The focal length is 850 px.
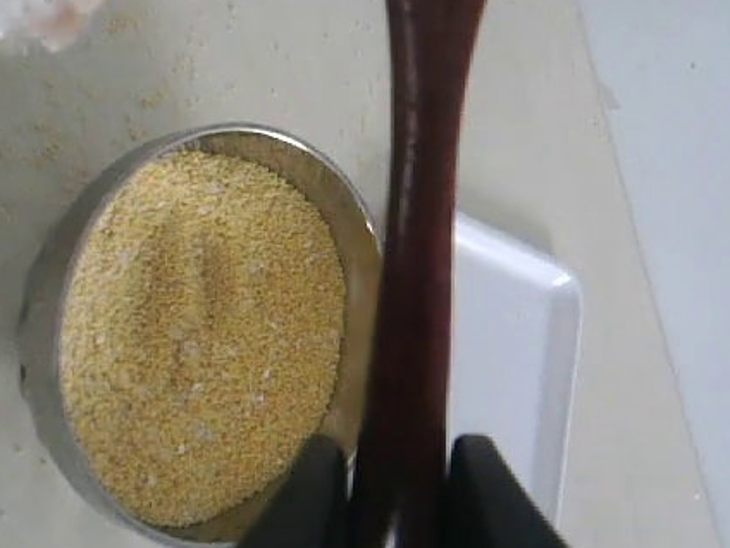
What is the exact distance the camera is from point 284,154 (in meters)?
0.30

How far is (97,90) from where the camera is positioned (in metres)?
0.31

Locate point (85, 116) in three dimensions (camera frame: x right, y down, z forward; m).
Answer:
(-0.099, -0.056, 0.307)

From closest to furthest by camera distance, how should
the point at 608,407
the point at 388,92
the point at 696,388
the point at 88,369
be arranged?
1. the point at 88,369
2. the point at 388,92
3. the point at 608,407
4. the point at 696,388

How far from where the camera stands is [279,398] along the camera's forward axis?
31.7 cm

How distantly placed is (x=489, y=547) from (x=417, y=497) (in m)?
0.02

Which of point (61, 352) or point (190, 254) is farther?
point (190, 254)

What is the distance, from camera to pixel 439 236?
10.9 centimetres

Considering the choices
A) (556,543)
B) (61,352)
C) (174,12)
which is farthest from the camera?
(174,12)

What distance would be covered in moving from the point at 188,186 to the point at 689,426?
545mm

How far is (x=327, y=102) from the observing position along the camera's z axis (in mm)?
394

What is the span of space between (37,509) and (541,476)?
32.1cm

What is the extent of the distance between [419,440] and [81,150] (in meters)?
0.23

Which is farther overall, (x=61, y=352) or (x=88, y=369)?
(x=88, y=369)

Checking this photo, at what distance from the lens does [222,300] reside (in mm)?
308

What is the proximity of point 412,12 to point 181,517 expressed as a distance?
0.708ft

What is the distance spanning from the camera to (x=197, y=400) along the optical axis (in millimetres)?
296

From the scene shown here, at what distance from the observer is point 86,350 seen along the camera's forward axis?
259mm

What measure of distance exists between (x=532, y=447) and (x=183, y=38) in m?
0.32

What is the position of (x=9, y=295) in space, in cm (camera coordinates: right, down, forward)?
(-11.8, 0.7, 28.9)

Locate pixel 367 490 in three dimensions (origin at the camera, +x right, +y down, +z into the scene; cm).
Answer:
(0.0, 2.7, 10.6)

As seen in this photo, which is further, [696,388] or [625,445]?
[696,388]

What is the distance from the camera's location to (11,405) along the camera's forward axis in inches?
11.41
